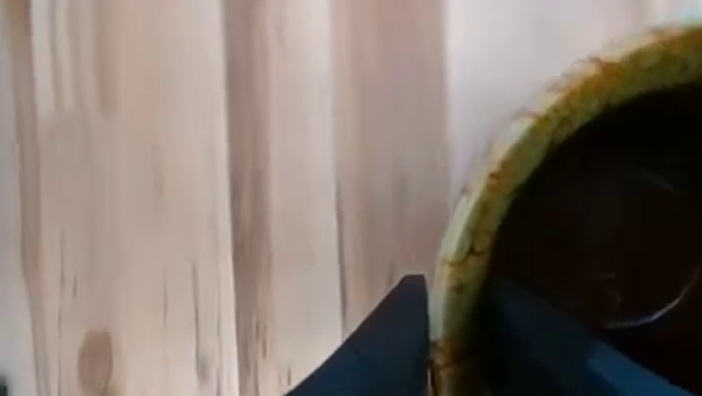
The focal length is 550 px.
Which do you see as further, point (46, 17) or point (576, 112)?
point (46, 17)

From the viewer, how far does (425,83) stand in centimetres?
20.2

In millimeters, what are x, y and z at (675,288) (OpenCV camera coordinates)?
(110, 31, 174)

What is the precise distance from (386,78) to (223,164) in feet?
0.243

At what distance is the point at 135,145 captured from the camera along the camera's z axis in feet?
0.775

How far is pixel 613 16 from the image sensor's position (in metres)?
0.184

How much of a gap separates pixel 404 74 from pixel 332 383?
15.7cm

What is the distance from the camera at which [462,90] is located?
0.199 metres

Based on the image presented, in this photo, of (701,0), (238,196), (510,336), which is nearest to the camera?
(510,336)

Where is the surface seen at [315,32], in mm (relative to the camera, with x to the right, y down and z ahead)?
(-13, -63, 214)

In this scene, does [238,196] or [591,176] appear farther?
[238,196]

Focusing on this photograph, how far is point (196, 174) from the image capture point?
22.9 centimetres

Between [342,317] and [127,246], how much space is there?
0.318 ft

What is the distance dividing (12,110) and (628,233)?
0.841ft

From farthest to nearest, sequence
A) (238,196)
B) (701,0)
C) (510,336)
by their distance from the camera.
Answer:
1. (238,196)
2. (701,0)
3. (510,336)

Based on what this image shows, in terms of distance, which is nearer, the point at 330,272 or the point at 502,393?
the point at 502,393

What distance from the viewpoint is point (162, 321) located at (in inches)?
9.26

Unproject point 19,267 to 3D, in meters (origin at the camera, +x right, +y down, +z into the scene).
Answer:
(-0.144, 0.030, 0.254)

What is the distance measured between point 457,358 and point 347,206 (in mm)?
126

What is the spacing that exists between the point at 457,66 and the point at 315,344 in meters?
0.120

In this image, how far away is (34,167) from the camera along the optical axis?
250mm

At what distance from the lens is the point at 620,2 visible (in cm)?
18.3

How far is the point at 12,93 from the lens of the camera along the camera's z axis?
252 millimetres
